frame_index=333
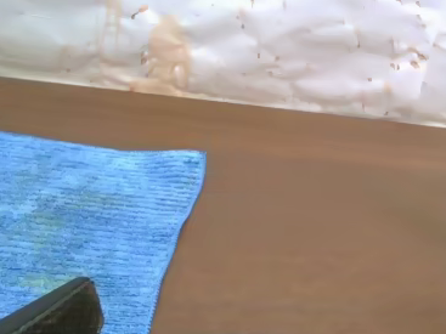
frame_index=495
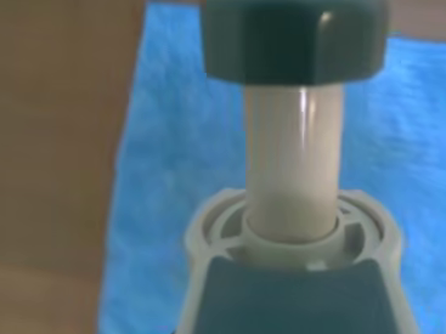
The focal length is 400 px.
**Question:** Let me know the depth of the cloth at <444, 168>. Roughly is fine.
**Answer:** around 290 millimetres

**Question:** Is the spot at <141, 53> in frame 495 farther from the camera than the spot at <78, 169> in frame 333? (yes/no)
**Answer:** no

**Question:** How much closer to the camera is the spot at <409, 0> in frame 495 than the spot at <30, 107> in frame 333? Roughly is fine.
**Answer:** 262 millimetres

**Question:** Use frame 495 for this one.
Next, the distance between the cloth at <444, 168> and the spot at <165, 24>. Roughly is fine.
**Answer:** around 252 millimetres

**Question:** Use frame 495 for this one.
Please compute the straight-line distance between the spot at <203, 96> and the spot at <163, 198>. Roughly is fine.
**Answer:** around 92 millimetres

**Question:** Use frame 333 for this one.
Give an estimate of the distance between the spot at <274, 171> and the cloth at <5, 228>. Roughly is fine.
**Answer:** around 262 millimetres

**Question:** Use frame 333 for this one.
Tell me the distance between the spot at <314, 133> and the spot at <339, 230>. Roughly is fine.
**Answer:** around 202 millimetres

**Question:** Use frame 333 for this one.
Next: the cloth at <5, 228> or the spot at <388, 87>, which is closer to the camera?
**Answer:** the cloth at <5, 228>

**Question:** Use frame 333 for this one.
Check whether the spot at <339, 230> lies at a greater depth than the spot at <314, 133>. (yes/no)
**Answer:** no

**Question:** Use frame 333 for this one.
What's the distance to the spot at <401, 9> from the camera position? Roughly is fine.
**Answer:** around 520 millimetres

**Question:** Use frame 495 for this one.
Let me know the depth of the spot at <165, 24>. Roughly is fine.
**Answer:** around 328 millimetres

